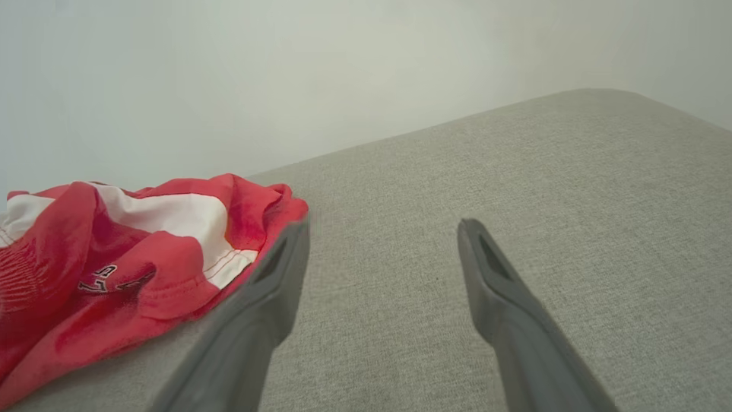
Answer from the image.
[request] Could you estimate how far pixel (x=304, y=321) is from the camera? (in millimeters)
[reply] Looking through the camera, pixel (x=304, y=321) is about 225 millimeters away.
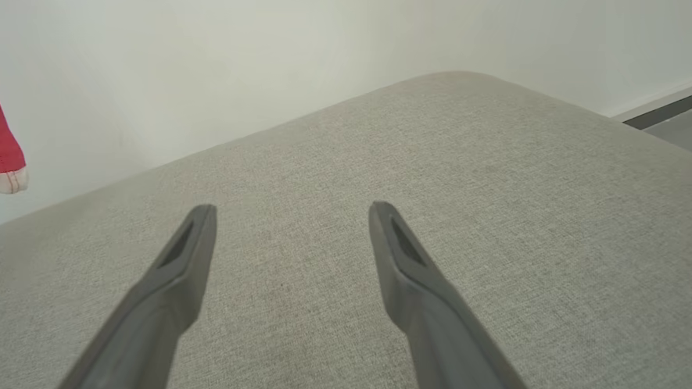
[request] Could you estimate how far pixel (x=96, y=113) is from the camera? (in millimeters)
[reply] Looking through the camera, pixel (x=96, y=113) is about 530 millimeters away.
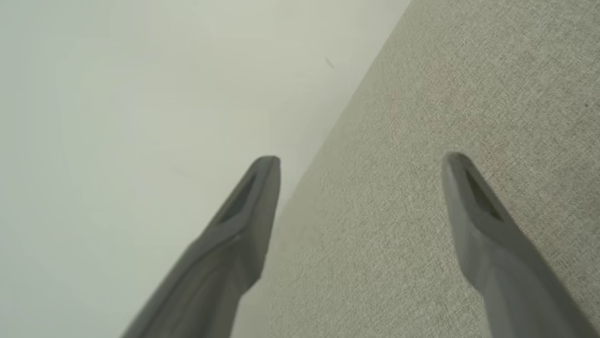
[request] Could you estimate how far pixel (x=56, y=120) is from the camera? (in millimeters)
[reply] Looking through the camera, pixel (x=56, y=120) is about 664 millimeters away.
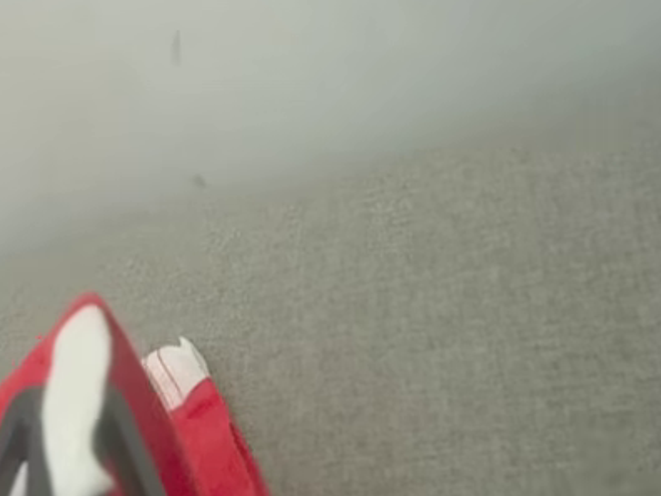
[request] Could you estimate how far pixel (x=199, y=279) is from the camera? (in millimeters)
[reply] Looking through the camera, pixel (x=199, y=279) is about 305 millimeters away.
